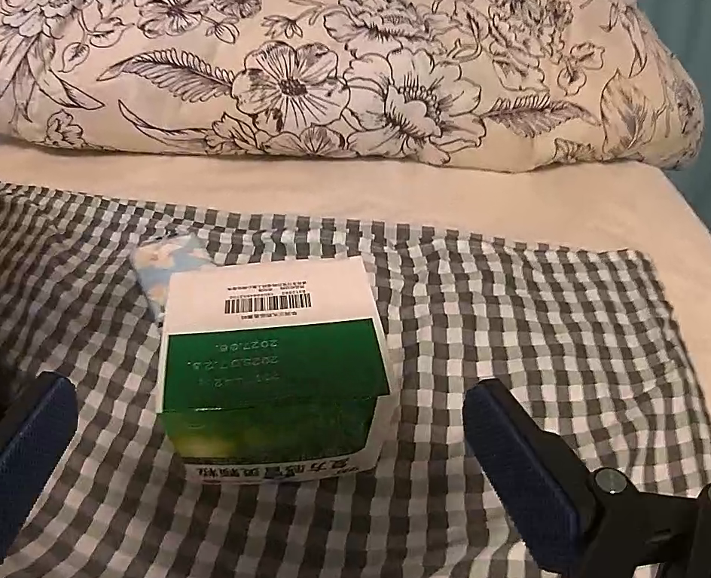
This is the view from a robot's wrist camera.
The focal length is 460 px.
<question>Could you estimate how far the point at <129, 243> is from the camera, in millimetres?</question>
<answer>around 331 millimeters</answer>
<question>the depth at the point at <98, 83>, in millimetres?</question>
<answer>around 360 millimeters</answer>
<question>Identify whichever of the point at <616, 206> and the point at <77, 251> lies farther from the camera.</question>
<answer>the point at <616, 206></answer>
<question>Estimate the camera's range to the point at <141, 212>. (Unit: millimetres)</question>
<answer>around 354 millimeters</answer>
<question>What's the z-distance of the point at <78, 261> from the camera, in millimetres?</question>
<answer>around 309 millimeters</answer>
